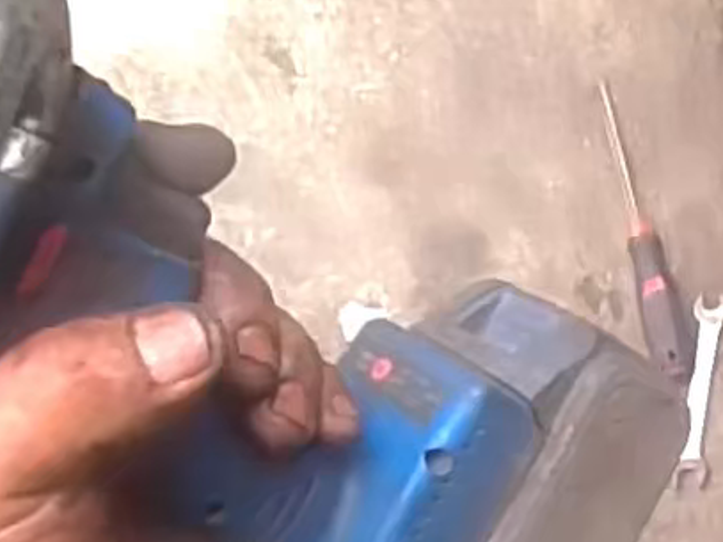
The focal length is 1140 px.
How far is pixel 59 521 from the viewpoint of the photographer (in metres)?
0.240

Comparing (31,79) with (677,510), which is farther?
(677,510)

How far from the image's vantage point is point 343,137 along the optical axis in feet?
3.003

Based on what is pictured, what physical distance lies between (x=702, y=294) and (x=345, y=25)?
0.349m

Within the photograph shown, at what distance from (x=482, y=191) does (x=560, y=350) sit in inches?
23.12

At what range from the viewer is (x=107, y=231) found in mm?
249

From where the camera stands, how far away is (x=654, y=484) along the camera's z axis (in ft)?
1.060

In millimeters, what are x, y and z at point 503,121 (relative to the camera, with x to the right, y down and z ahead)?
(112, -116, 892)

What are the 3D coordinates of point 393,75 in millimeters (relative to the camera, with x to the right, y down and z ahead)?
(29, -152, 910)

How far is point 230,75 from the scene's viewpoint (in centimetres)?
94.8

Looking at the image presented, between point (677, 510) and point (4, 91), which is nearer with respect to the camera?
point (4, 91)

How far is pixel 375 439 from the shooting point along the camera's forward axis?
29.7 cm

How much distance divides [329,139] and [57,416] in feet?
2.308

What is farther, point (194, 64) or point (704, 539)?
point (194, 64)

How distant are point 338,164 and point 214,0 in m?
0.163

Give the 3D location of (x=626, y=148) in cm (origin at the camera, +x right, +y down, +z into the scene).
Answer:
(20.3, -9.5, 86.1)

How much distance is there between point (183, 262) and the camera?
0.260m

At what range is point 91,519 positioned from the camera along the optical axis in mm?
247

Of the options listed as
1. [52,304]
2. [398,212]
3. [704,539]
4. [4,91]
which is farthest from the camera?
[398,212]

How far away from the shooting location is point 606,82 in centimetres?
86.6

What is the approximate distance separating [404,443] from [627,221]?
0.596m

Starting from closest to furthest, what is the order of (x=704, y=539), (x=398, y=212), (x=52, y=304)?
1. (x=52, y=304)
2. (x=704, y=539)
3. (x=398, y=212)

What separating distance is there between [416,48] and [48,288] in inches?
27.39
